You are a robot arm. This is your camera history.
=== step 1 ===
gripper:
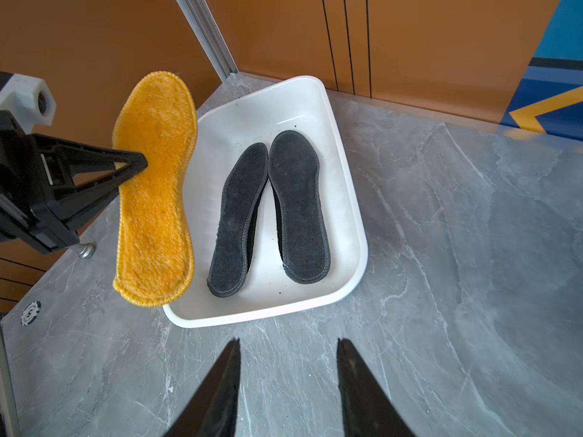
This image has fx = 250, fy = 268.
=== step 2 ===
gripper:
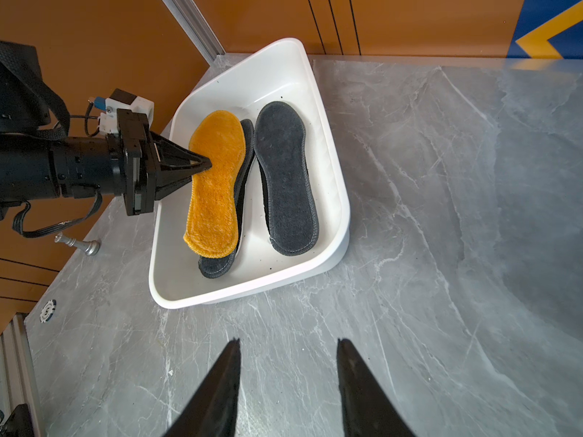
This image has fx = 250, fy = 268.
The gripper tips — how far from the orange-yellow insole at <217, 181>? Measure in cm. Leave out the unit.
26.5
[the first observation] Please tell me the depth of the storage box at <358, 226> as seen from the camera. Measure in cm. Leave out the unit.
26.0
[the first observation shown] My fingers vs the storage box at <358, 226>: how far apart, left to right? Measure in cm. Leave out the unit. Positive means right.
+7.3
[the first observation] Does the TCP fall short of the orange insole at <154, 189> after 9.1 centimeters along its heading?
Yes.
